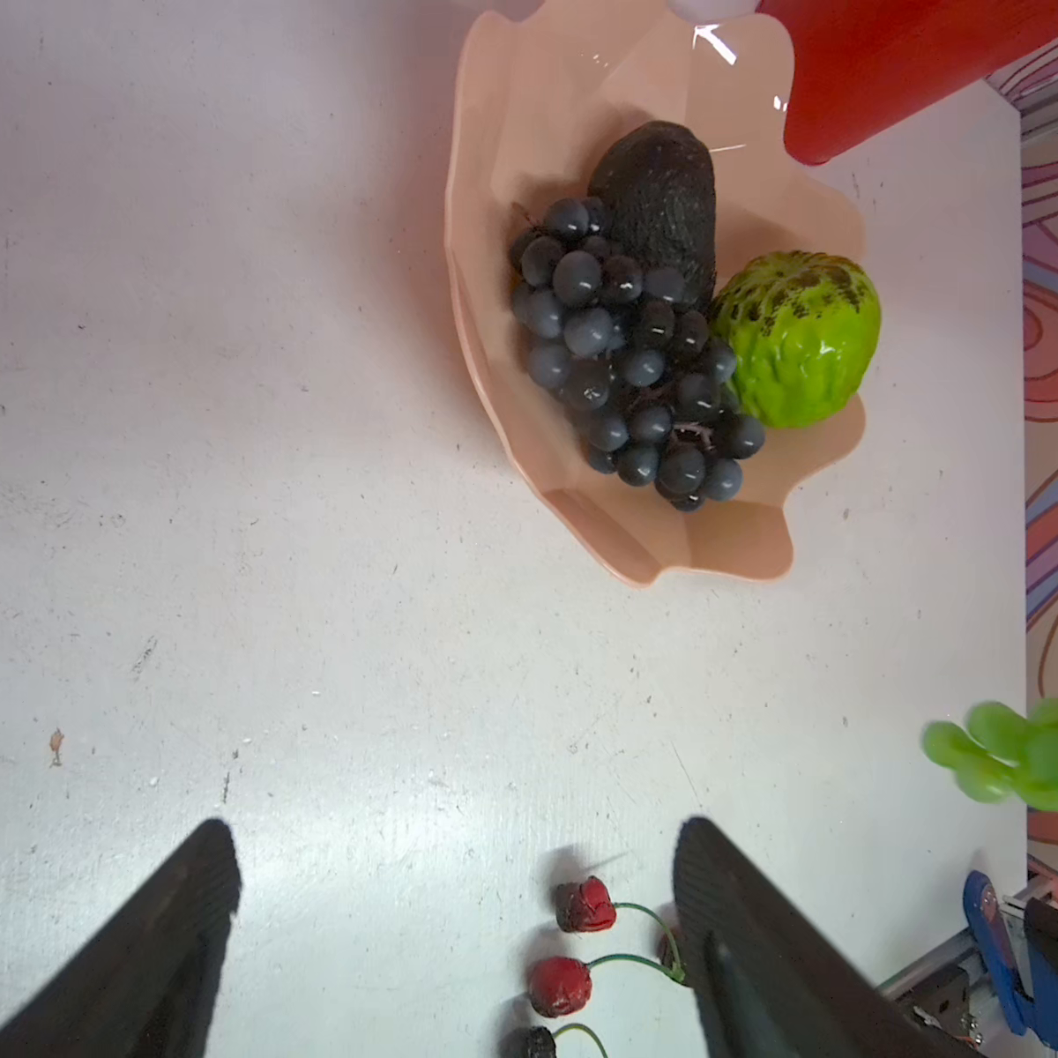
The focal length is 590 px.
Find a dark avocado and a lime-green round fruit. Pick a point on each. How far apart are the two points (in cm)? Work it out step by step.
Dark avocado: pixel (652, 178), depth ≈ 24.9 cm
Lime-green round fruit: pixel (793, 314), depth ≈ 25.2 cm
Offset in the image plane ≈ 8.0 cm
Depth offset = 25.2 - 24.9 = 0.3 cm
Distance = √(offset in the image plane² + depth offset²) = √(8.0² + 0.3²) = 8.0 cm
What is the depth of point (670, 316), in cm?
22.6
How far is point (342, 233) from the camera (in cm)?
24.0
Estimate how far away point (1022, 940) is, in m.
0.482
